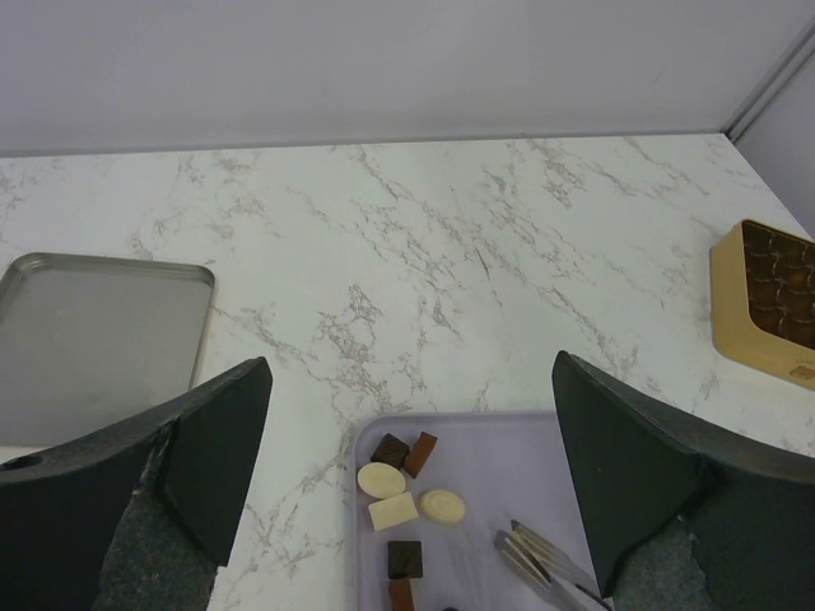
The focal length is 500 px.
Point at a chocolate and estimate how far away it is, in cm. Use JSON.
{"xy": [403, 553], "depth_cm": 38.5}
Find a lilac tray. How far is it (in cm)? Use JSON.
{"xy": [502, 461], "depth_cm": 44.9}
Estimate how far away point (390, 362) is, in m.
0.488
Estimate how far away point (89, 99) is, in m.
0.543
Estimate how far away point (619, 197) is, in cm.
68.6
